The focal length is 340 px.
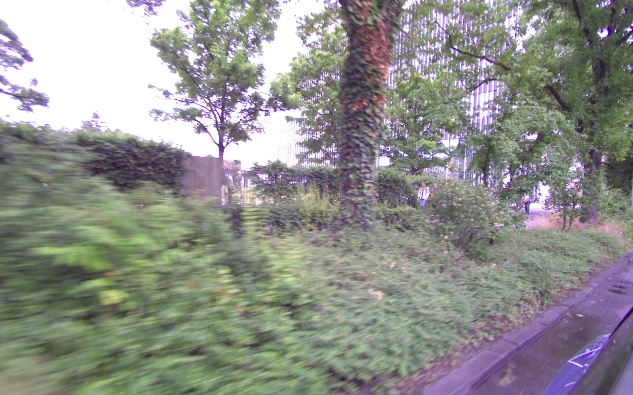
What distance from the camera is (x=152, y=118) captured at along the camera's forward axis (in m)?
13.8

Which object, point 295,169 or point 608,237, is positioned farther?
point 295,169

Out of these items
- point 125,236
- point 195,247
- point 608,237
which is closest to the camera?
point 125,236

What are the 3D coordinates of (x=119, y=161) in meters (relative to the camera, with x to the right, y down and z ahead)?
(-5.19, -0.93, 8.72)

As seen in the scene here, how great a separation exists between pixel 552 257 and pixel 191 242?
6508 millimetres

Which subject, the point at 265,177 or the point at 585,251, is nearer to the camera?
the point at 585,251

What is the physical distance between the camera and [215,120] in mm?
14184

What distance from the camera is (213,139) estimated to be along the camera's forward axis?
45.0 feet

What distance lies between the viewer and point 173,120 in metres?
13.3

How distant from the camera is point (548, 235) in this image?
8538mm

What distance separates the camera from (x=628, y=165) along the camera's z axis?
20.1 m

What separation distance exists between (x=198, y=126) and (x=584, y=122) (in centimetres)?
1375

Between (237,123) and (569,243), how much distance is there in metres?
12.5

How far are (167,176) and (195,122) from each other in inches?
191

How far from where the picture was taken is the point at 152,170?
9260mm

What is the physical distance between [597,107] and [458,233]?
30.4 ft

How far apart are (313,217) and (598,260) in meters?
6.31

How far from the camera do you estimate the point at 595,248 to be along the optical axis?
7345 millimetres

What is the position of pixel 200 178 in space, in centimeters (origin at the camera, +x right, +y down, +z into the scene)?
(-362, -58, 1038)

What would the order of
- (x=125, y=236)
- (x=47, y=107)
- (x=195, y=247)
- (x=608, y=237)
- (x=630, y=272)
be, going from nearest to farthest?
(x=125, y=236) < (x=195, y=247) < (x=630, y=272) < (x=608, y=237) < (x=47, y=107)

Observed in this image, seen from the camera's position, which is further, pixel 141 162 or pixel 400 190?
pixel 400 190

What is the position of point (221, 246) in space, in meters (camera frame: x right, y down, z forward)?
(-1.94, 0.95, 6.76)

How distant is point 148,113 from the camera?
13405 mm
